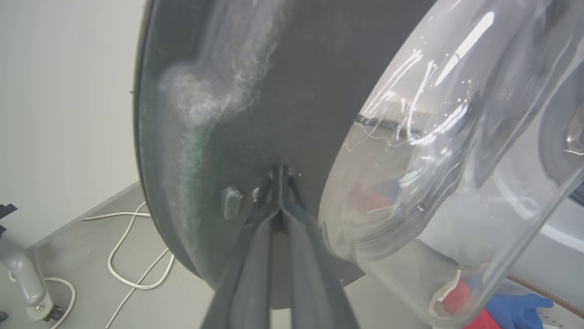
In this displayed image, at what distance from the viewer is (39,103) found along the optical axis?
529mm

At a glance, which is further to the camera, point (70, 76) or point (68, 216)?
point (68, 216)

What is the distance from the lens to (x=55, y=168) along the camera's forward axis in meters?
0.611

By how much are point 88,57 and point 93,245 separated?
56.2 centimetres

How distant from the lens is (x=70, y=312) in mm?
529

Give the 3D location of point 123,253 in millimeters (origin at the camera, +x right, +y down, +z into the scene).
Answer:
(-498, 288, 660)

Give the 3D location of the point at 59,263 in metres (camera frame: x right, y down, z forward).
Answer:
(-0.692, 0.318, 0.638)

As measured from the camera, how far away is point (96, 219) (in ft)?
2.518

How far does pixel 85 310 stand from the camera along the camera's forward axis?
1.760 ft

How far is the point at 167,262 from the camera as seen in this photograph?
634mm

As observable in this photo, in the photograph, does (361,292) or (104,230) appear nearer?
(361,292)

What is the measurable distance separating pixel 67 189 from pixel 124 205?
185 millimetres

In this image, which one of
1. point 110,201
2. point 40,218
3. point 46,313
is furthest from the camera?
point 110,201

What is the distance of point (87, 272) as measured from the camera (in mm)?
615

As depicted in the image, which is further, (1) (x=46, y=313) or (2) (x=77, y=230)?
(2) (x=77, y=230)

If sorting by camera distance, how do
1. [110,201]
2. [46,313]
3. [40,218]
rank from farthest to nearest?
[110,201]
[40,218]
[46,313]

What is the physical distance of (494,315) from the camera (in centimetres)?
36.6

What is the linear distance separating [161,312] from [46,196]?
0.483 meters

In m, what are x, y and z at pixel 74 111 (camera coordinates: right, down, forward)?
(-0.587, -0.130, 0.591)

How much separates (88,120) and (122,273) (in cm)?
44.5

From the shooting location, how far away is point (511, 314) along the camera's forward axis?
360 mm

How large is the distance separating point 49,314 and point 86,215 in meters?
0.308

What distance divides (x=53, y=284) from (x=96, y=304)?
0.172m
